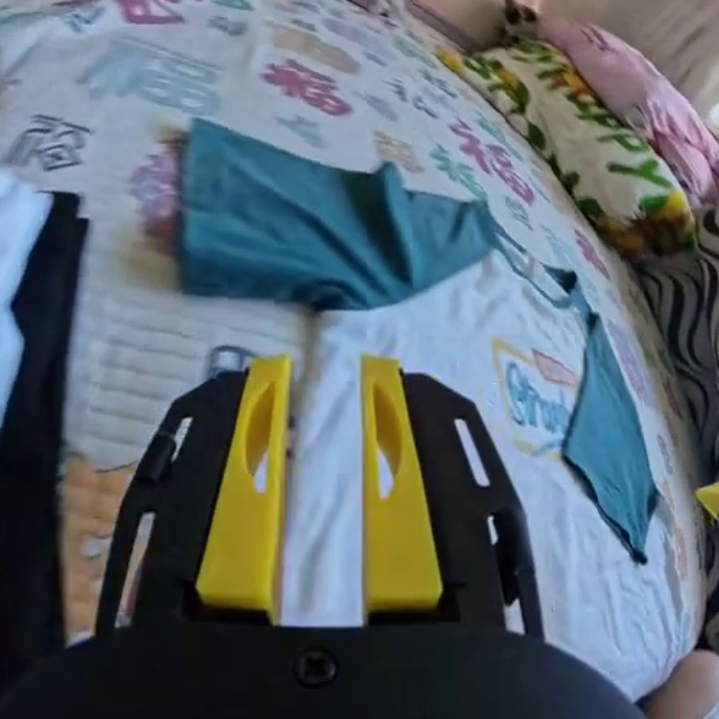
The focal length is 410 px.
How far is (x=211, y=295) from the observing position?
0.246 m

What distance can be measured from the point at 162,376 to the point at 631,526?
50.8 cm

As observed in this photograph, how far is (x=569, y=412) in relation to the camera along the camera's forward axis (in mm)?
414

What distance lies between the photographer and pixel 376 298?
319 millimetres

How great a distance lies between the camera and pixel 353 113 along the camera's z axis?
480 mm

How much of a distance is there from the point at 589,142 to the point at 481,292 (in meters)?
0.921

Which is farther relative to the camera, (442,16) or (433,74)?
(442,16)

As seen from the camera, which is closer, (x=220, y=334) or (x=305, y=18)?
(x=220, y=334)

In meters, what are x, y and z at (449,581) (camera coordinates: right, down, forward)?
(0.016, 0.038, 0.064)

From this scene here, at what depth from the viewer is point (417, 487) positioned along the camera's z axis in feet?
0.265

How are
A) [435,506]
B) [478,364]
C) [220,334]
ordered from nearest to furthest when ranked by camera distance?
1. [435,506]
2. [220,334]
3. [478,364]

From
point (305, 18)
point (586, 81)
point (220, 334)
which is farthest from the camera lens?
point (586, 81)

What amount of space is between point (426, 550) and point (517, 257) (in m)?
0.497

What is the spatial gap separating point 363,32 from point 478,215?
2.240 feet

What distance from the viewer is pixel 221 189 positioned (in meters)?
0.287

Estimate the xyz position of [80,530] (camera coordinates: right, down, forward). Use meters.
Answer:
(-0.131, 0.083, 0.155)

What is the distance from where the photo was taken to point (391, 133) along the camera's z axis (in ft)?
1.667

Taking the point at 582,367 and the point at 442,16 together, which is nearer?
the point at 582,367

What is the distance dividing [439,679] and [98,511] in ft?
0.601

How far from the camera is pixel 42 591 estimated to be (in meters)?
0.117

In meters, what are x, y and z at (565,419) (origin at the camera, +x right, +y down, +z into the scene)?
(0.220, 0.064, 0.401)

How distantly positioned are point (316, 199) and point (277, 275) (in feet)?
0.402

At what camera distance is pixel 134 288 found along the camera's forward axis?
0.724ft
